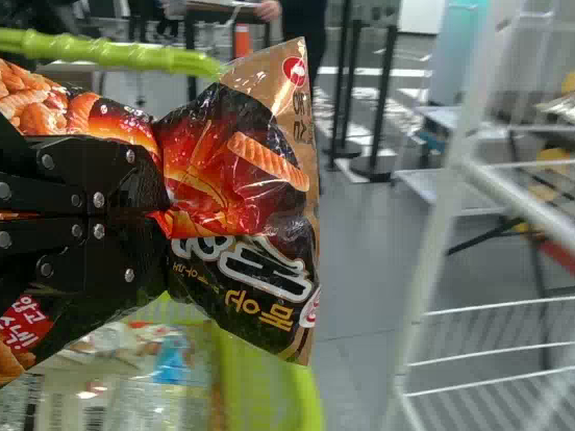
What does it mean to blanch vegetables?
Boil briefly, then cool in ice water
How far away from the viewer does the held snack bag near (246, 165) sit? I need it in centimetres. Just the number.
17.4
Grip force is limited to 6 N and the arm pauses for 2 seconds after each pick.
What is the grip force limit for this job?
The grip force limit is 6 N.
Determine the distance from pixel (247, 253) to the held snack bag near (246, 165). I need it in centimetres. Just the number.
3.7
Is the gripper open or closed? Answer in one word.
Closed
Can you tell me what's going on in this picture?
A black gripper holds a shiny food packet with Korean writing above a green basket of packaged items, with a white wire rack to the right.
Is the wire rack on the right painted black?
No, the wire rack is white.
